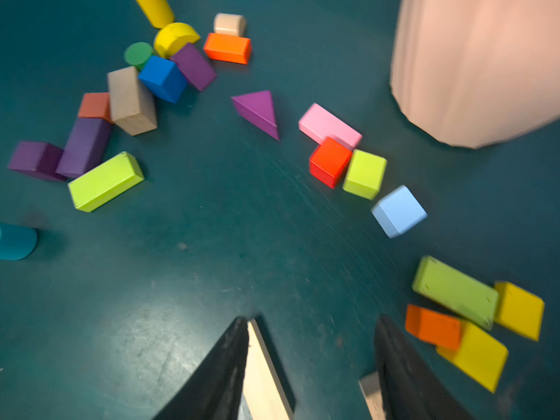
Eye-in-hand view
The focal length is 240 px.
- State the lateral offset of the purple cube @ 195,67 with respect to the gripper tips. I need it in m. Format: JSON Positive means right.
- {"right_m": -0.131}
- distance from camera to the red block @ 328,162? I need it in m. Format: JSON
- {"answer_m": 0.219}
- What's the horizontal offset of the red block @ 328,162 from the tool tip in this view? I need it in m. Format: JSON Count right as positive.
- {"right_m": 0.019}
- Where do I need to move, side to side and up and down, to be pointing at the pink block @ 319,124? I need it in m. Format: JSON Use signs: + is right and down.
- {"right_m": 0.011, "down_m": -0.041}
- Depth estimate for the purple cube @ 195,67, please. I need it in m. Format: JSON
- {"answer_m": 0.271}
